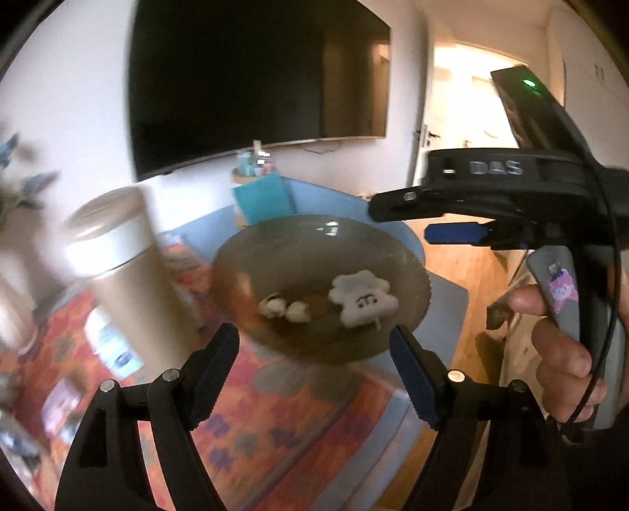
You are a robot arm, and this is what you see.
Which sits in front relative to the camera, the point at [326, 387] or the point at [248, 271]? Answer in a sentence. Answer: The point at [326, 387] and the point at [248, 271] differ in depth, and the closer of them is the point at [326, 387].
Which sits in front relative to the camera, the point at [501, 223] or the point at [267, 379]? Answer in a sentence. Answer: The point at [501, 223] and the point at [267, 379] differ in depth, and the closer of them is the point at [501, 223].
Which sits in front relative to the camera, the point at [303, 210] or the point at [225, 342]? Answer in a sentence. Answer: The point at [303, 210] and the point at [225, 342] differ in depth, and the closer of them is the point at [225, 342].
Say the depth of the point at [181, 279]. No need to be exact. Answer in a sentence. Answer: The point at [181, 279] is at a depth of 340 millimetres.
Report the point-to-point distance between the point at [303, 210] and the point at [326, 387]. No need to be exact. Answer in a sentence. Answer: The point at [326, 387] lies at a distance from the point at [303, 210] of about 411 millimetres.
